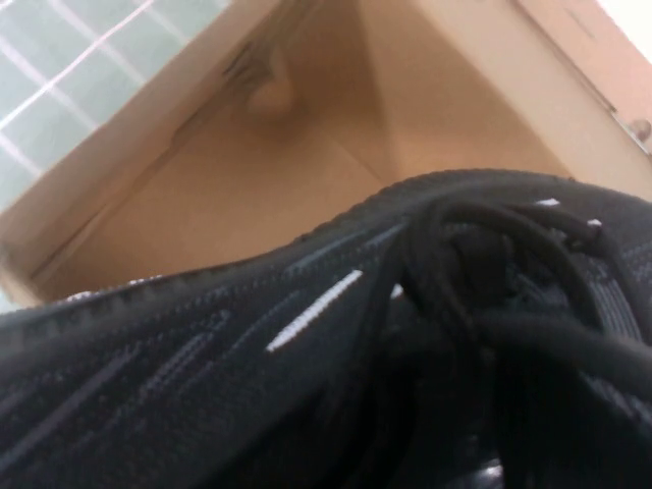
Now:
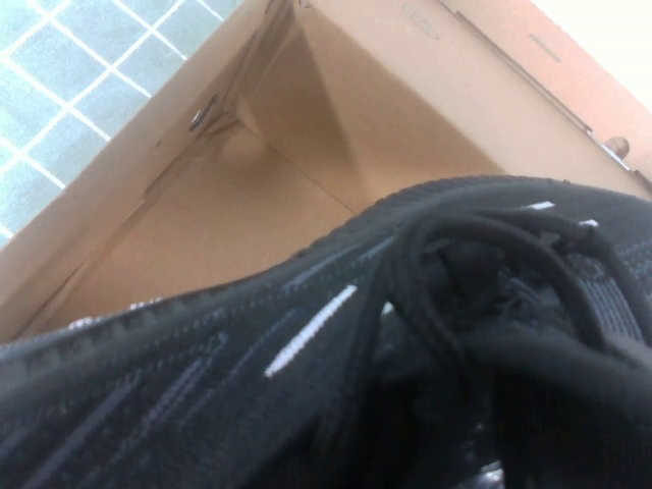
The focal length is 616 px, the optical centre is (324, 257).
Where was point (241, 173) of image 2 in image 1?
[269, 126]
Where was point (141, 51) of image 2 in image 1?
out of view
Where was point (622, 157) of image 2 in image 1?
[643, 140]
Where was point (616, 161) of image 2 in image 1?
[637, 144]
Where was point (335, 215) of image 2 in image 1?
[359, 176]
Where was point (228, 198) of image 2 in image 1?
[254, 150]
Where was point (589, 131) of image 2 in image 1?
[613, 112]
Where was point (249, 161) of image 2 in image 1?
[277, 114]
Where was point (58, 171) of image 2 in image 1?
[86, 108]
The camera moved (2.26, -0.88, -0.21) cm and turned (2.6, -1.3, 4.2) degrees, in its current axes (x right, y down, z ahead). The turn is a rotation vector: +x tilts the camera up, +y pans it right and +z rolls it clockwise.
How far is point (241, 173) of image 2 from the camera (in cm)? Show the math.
Same point in image 1: (269, 126)
Lens distortion: small
Corrected for the turn = (269, 126) rotated by (-2.6, 1.3, -4.2) degrees = (275, 159)
Shift in x = 275 - 241 = 34 px
Pixels from centre = 275 - 324 = -49 px
Depth = (focal length · move right - pixels from centre · move ahead) / shift = (616 · 2.26 - (-49) · (-0.21)) / 34 = (1392.16 - 10.29) / 34 = 1381.87 / 34 = 40.6 cm
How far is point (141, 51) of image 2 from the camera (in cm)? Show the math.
Same point in image 1: out of view, so can't triangulate
Depth by eye ≈ 40.8 cm
